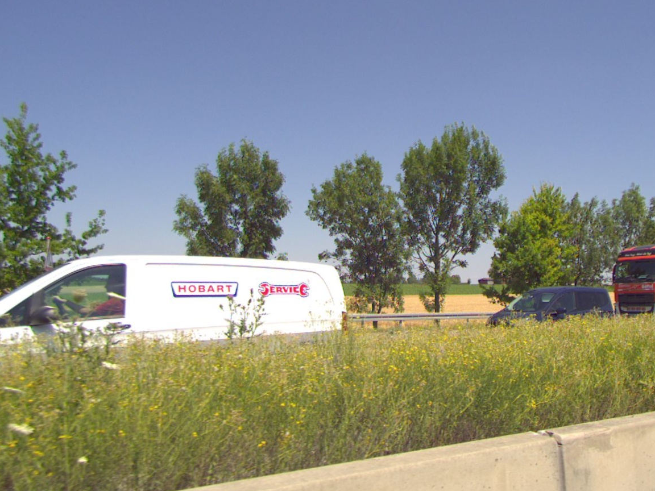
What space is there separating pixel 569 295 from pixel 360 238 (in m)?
14.5

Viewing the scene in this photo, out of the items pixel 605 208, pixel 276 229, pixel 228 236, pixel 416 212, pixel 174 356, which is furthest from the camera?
pixel 605 208

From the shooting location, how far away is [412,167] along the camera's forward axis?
93.5ft

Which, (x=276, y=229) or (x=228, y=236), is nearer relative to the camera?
(x=228, y=236)

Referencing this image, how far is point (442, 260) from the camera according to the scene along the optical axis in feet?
96.6

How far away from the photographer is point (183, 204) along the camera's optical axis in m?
24.8

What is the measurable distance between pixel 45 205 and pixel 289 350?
21556 millimetres

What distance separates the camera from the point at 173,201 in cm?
2515

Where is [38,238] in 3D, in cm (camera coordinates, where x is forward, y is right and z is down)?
(2140, -1049, -22)

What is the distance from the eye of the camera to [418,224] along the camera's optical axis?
97.4ft

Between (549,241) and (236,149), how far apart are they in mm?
19287

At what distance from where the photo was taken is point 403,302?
7.87 meters

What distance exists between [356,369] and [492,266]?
32.7 metres

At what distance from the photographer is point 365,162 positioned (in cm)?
2842

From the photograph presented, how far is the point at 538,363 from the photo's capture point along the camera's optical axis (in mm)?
3047

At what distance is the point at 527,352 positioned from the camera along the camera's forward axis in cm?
286

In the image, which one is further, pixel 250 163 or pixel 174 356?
pixel 250 163

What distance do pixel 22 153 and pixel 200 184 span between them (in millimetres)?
6546

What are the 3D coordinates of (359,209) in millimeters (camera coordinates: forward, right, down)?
(27160, 1613, -1659)

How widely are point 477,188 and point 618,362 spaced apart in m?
27.8

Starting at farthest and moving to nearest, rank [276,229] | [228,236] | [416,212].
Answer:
[416,212], [276,229], [228,236]

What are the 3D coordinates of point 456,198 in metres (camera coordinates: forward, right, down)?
(31.05, 7.25, -2.53)

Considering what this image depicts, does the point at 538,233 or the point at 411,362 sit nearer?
the point at 411,362
